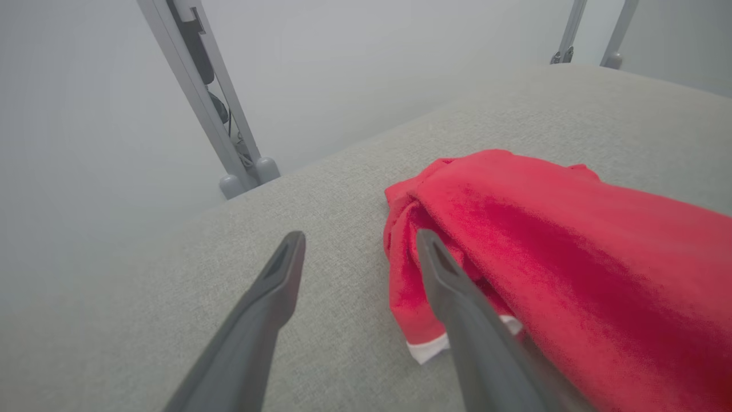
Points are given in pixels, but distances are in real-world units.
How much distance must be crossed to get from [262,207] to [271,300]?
0.667 feet

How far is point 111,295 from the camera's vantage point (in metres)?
0.20

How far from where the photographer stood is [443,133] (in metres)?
0.35

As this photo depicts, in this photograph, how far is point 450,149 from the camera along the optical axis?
1.047 feet

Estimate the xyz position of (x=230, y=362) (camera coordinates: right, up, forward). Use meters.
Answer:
(-0.030, -0.032, 0.061)

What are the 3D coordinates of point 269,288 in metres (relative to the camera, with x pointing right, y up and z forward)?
(-0.028, -0.021, 0.081)

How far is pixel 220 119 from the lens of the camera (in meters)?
0.49

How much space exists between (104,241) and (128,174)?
138mm

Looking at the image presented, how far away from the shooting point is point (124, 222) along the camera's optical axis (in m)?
0.48

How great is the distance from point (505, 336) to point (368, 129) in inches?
25.90

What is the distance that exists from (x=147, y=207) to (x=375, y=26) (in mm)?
544

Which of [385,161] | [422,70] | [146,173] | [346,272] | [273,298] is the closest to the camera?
[273,298]

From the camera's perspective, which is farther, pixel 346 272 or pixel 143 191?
pixel 143 191

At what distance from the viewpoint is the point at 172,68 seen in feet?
1.33

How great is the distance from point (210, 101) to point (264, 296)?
50.1 cm

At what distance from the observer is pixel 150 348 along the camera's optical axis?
16.9cm

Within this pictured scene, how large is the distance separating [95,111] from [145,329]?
14.96 inches

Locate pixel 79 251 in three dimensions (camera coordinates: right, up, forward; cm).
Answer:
(-49.6, -5.8, 46.0)

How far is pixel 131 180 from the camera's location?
450mm

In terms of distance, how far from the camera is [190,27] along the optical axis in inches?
15.49

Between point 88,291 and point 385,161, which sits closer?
point 88,291

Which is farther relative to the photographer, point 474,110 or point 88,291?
point 474,110

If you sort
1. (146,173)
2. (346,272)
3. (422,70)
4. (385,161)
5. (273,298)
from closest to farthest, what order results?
(273,298) → (346,272) → (385,161) → (146,173) → (422,70)
